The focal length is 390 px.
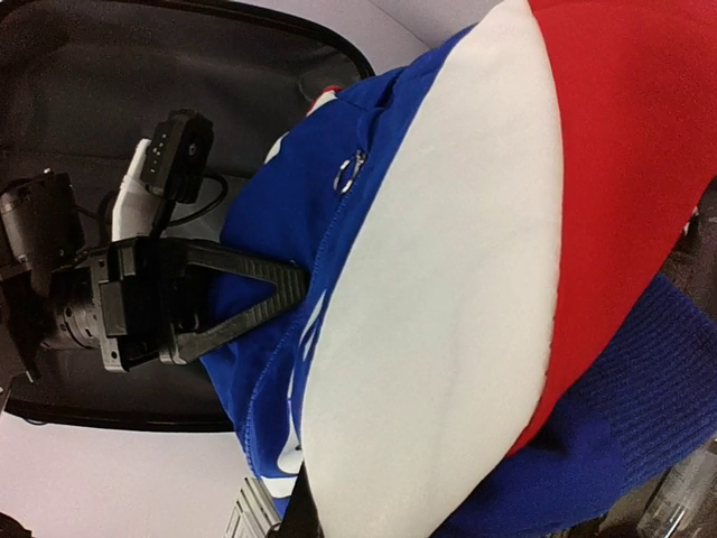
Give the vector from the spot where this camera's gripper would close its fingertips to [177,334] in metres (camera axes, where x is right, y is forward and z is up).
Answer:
(-0.089, 0.091, 0.018)

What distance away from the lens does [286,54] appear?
362 millimetres

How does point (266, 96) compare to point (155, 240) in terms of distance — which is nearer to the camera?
point (155, 240)

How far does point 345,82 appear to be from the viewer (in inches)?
14.85

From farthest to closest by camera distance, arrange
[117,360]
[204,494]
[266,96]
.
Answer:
[204,494], [266,96], [117,360]

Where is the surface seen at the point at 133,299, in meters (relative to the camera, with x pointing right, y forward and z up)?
(-0.107, 0.170, -0.015)

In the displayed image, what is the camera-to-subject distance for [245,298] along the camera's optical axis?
0.196 m

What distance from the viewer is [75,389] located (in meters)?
0.310

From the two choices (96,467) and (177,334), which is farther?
(96,467)

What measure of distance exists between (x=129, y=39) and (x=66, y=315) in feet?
0.943

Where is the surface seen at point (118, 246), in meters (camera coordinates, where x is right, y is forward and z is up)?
(-0.117, 0.170, 0.012)

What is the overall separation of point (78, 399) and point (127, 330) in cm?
24.7

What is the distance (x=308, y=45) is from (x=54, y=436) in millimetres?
579

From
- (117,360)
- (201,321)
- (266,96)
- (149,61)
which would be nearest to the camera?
(117,360)

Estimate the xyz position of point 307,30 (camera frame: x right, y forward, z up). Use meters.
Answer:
(-0.041, 0.319, 0.228)

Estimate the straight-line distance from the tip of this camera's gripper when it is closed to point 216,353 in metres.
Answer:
0.133

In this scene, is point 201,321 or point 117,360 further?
point 201,321

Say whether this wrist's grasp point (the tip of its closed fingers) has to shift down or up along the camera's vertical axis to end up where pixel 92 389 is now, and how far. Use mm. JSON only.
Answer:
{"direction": "down", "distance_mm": 70}

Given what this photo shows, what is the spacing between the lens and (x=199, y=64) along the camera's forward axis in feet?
1.159

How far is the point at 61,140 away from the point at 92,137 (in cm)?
3.7

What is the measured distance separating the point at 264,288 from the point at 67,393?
29.2cm

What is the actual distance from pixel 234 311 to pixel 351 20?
46.4 cm

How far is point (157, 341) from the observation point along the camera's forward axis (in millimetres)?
186

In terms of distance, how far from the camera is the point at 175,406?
36.2 cm

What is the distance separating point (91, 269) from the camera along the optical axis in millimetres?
166

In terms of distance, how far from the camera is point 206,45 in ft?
1.086
